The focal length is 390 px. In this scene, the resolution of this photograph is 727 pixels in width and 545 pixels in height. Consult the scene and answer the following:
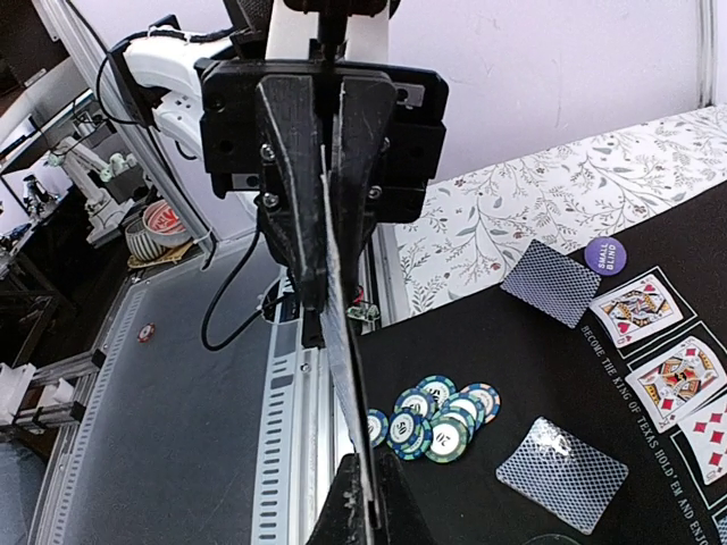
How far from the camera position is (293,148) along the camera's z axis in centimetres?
10.6

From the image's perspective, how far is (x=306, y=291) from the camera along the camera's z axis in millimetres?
95

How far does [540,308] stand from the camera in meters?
0.337

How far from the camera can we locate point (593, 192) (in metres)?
0.443

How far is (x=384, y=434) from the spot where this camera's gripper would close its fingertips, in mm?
243

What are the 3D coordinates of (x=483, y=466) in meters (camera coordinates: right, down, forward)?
(0.094, 0.156, 0.272)

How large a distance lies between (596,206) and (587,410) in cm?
27.2

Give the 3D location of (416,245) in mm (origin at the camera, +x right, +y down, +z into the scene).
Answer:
(65, -31, 494)

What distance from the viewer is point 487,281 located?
41.0 cm

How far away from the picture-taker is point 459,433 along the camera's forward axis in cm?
28.9

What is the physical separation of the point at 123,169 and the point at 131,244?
396 millimetres

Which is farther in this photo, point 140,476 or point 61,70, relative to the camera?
point 61,70

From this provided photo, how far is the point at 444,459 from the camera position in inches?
11.11

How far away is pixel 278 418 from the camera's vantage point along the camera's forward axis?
14.76 inches

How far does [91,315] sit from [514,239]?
3133 millimetres

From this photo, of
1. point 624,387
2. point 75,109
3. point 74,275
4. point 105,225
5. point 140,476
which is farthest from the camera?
point 74,275

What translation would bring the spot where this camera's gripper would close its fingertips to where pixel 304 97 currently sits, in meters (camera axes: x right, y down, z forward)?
(-0.021, -0.108, 0.022)

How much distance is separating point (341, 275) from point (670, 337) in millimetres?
340

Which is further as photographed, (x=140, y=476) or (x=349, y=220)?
(x=140, y=476)

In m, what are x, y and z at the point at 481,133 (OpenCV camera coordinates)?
(0.190, -0.225, 0.594)

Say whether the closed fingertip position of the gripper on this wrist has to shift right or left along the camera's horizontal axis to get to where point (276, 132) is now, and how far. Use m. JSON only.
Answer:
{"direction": "left", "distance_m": 0.028}

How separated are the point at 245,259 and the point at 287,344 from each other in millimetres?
200

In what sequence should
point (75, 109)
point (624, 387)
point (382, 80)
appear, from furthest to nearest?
1. point (75, 109)
2. point (624, 387)
3. point (382, 80)

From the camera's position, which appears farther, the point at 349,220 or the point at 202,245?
the point at 202,245

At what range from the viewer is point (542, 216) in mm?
448

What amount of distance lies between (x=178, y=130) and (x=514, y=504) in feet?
1.638

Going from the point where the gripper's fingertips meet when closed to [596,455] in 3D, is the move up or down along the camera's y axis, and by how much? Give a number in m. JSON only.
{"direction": "down", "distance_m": 0.086}
